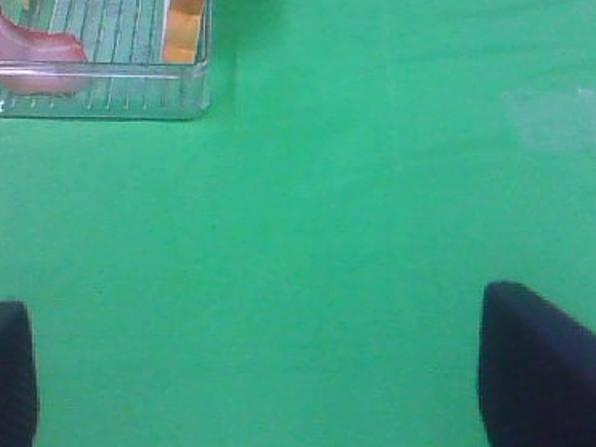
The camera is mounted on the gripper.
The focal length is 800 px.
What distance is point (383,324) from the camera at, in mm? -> That's 401 mm.
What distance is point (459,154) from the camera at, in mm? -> That's 463 mm.
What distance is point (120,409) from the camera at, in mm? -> That's 366 mm.
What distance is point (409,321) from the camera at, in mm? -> That's 403 mm.
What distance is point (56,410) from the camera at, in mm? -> That's 362 mm.
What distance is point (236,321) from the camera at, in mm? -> That's 394 mm.
